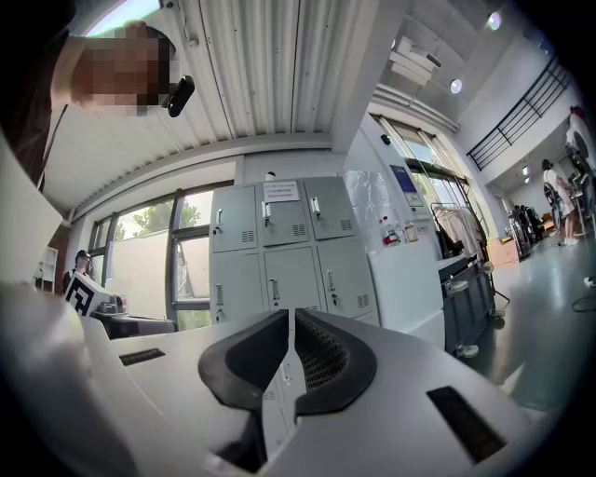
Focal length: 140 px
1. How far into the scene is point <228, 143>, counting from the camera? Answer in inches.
51.9 in.
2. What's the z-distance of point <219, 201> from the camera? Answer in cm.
78.4 cm.
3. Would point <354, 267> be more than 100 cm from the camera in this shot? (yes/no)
No.
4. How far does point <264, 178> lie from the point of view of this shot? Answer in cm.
132.6 cm.
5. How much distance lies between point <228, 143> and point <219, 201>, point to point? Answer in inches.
40.7 in.
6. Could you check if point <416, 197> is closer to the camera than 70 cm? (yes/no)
No.
